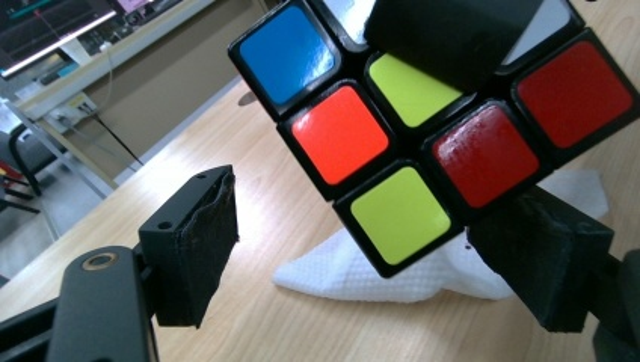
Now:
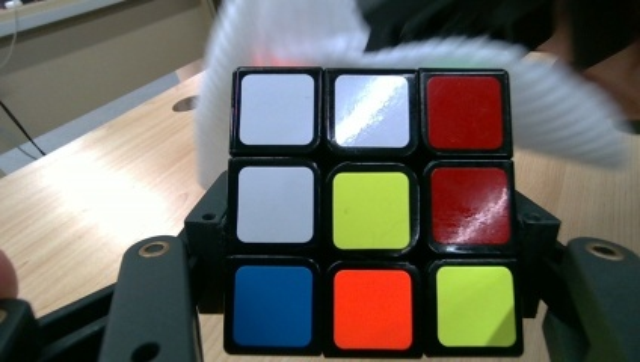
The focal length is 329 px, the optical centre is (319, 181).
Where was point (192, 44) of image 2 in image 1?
hidden
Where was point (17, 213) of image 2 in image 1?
[130, 216]
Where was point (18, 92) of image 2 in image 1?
[122, 120]
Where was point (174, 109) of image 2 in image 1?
[239, 104]
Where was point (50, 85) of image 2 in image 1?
[143, 108]
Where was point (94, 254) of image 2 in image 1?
hidden
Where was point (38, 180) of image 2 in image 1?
[141, 186]
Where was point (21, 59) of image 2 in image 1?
[119, 91]
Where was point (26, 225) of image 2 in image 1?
[137, 224]
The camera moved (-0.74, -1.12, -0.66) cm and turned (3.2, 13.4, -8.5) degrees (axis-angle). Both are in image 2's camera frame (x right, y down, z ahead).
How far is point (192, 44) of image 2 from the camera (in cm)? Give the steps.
In image 1: hidden, so can't triangulate
Estimated depth ≈ 170.9 cm
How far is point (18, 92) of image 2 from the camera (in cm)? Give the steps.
In image 1: (122, 120)
Lens distortion: small
Without the rotation = (122, 120) rotated by (-3.2, -13.4, 8.5) degrees = (15, 89)
Parallax in x = 15 - 18 = -3 px, too small to triangulate
Estimated depth ≈ 119.1 cm
